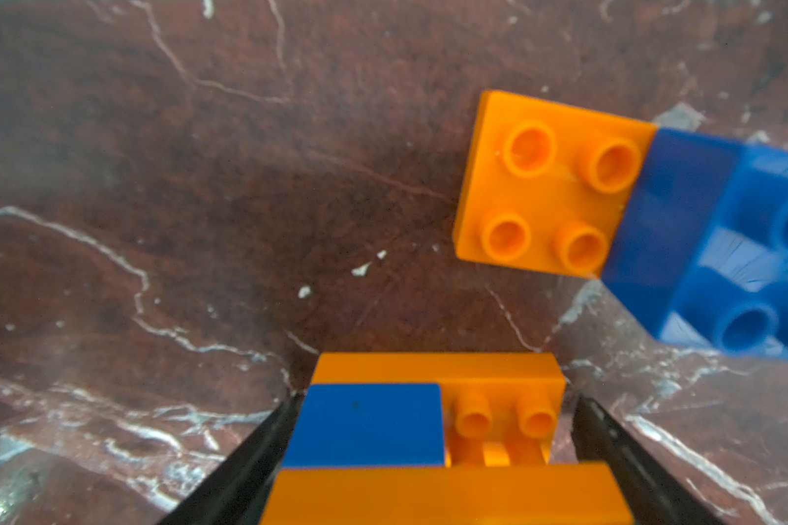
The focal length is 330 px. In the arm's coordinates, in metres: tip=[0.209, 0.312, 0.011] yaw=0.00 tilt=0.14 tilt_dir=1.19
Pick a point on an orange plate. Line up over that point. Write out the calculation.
Orange plate: pixel (551, 494)
Where the gripper would land: (438, 415)
Gap right in the image ≈ 0.018 m
Gap up in the image ≈ 0.017 m (measured in the arm's xy plane; from this camera angle, the point appears below the landing spot)
Image right, in the arm's axes = (cos(yaw), sin(yaw)) = (cos(0.00), sin(0.00)) = (1.000, 0.000)
Image up, in the arm's axes = (-sin(yaw), cos(yaw)) = (0.000, 1.000)
Move = gap right × image right + gap up × image up = 0.018 × (1.000, 0.000) + 0.017 × (0.000, 1.000) = (0.018, 0.017) m
Target = tip + move = (0.209, 0.312) + (0.018, 0.017) = (0.227, 0.329) m
Distance to move = √(0.018² + 0.017²) = 0.025 m
Lined up before the move (within 0.02 m)? 0.025 ≥ 0.02, so no
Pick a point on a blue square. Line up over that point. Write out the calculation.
Blue square: pixel (364, 424)
Where the gripper would land: (438, 415)
Gap right in the image ≈ -0.017 m
Gap up in the image ≈ 0.018 m (measured in the arm's xy plane; from this camera angle, the point appears below the landing spot)
Image right, in the arm's axes = (cos(yaw), sin(yaw)) = (cos(0.00), sin(0.00)) = (1.000, 0.000)
Image up, in the arm's axes = (-sin(yaw), cos(yaw)) = (0.000, 1.000)
Move = gap right × image right + gap up × image up = -0.017 × (1.000, 0.000) + 0.018 × (0.000, 1.000) = (-0.017, 0.018) m
Target = tip + move = (0.209, 0.312) + (-0.017, 0.018) = (0.192, 0.330) m
Distance to move = √((-0.017)² + 0.018²) = 0.025 m
Lined up before the move (within 0.02 m)? 0.025 ≥ 0.02, so no
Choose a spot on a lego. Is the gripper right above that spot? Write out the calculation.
Lego: pixel (531, 199)
Where the gripper would land: (438, 415)
Gap right in the image ≈ 0.017 m
Gap up in the image ≈ 0.063 m
Image right, in the arm's axes = (cos(yaw), sin(yaw)) = (cos(0.00), sin(0.00)) = (1.000, 0.000)
Image up, in the arm's axes = (-sin(yaw), cos(yaw)) = (0.000, 1.000)
Move = gap right × image right + gap up × image up = 0.017 × (1.000, 0.000) + 0.063 × (0.000, 1.000) = (0.017, 0.063) m
Target = tip + move = (0.209, 0.312) + (0.017, 0.063) = (0.226, 0.375) m
Distance to move = √(0.017² + 0.063²) = 0.065 m
Lined up (within 0.02 m)? 0.065 ≥ 0.02, so no
